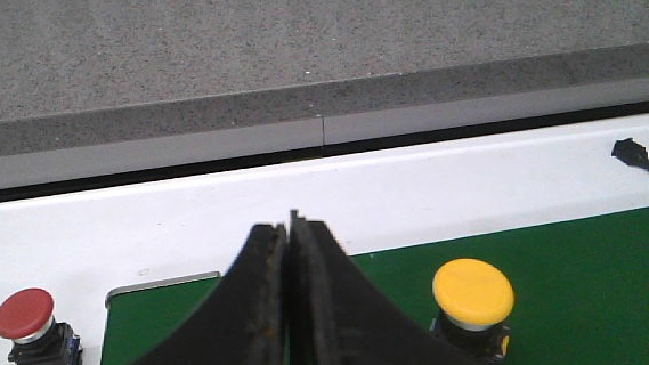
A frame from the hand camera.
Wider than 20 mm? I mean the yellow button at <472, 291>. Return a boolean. true
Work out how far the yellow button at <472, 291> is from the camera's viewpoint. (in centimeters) It's about 27.9 cm away.
